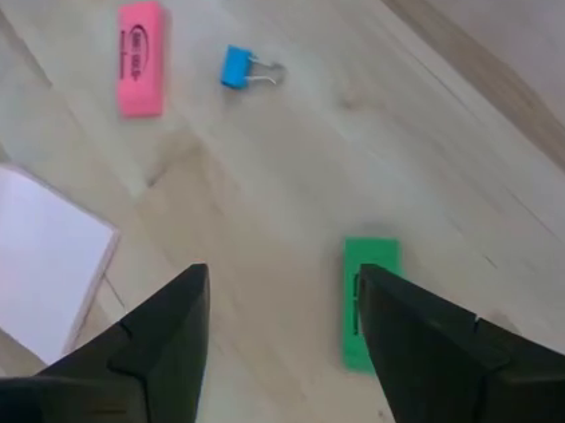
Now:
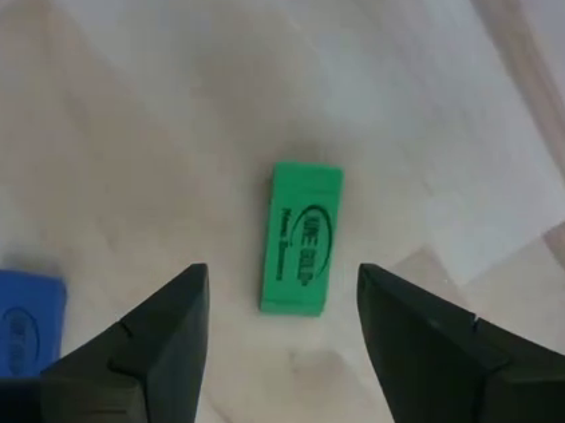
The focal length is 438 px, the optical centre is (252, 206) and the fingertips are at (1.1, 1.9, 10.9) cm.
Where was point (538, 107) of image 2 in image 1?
out of view
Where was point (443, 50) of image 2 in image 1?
[476, 143]
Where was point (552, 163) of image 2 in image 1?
out of view
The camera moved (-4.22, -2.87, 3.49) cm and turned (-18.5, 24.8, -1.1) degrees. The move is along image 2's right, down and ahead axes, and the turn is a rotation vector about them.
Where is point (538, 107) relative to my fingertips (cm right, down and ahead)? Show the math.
Match in image 1: out of view, so can't triangulate
Depth by eye: about 12.5 cm
Right of the camera: about 8.3 cm
Down from the camera: about -2.9 cm
From the fingertips = (right, down, depth) - fingertips = (8.3, -2.9, 12.5) - (1.1, 1.9, 10.9) = (7.2, -4.8, 1.6) cm
Between the fingers? no
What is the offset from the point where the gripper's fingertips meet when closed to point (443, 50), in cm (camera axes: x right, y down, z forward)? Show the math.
Match in image 1: (476, 143)
Lens distortion: small
Corrected for the turn = (476, 143) rotated by (18.5, -24.8, 1.1) degrees = (281, 4)
Disparity in x = 281 - 443 = -162 px
Pixels from centre = 281 - 252 = 29 px
Depth = (focal length * move right - pixels from centre * move ahead) / disparity = (438 * (-4.22) - 29 * 3.49) / (-162) = (-1848.36 - 101.21) / (-162) = -1949.57 / (-162) = 12.0 cm
Right of the camera = (x - centre x) * depth / focal length = (443 - 252) * 12.0 / 438 = 5.2 cm
Down from the camera = (y - centre y) * depth / focal length = (50 - 206) * 12.0 / 438 = -4.3 cm
From the fingertips = (right, down, depth) - fingertips = (5.2, -4.3, 12.0) - (1.1, 1.9, 10.9) = (4.1, -6.2, 1.1) cm
Between the fingers? no
